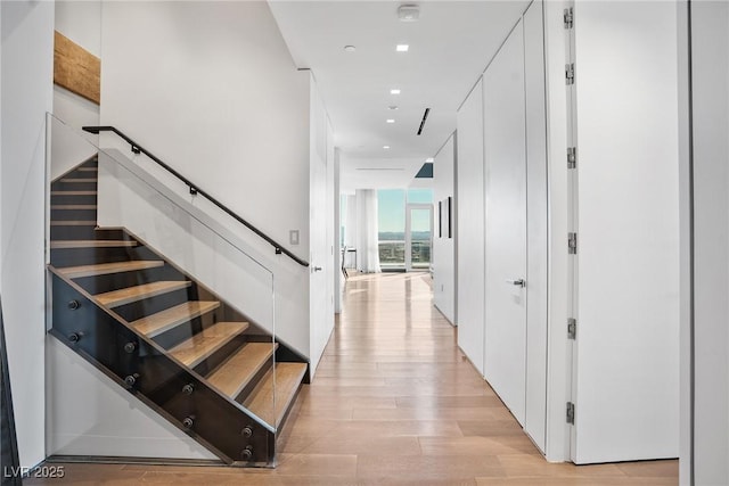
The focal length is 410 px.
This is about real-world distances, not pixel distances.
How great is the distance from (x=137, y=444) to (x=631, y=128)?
3.31 metres

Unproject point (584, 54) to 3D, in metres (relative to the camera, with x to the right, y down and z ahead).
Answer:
(1.22, -1.05, 2.26)

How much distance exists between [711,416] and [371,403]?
238 cm

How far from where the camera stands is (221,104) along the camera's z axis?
3705mm

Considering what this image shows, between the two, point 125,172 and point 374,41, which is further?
point 374,41

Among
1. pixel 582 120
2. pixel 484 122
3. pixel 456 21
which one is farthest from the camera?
pixel 484 122

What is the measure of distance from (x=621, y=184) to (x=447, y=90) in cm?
231

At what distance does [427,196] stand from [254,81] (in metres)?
11.7

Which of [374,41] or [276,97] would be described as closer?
[374,41]

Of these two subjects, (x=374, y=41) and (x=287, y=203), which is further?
(x=287, y=203)

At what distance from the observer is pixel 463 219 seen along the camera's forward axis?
4.52m

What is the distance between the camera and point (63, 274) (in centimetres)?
227

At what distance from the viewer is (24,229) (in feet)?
7.04

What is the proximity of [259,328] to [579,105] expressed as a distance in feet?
7.56

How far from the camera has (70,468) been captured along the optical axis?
2.22m

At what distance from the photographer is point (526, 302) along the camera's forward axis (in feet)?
8.65

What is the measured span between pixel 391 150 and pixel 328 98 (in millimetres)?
3054

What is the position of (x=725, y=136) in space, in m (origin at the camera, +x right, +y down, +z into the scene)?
(0.93, -0.28, 1.05)

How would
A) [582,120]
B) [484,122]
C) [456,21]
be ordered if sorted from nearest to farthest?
[582,120] < [456,21] < [484,122]

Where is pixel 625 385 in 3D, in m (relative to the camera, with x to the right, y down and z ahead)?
(1.46, 0.80, 2.28)

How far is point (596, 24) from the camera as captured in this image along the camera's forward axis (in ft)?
7.42

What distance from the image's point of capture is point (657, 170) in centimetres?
227

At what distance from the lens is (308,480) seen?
2143 mm
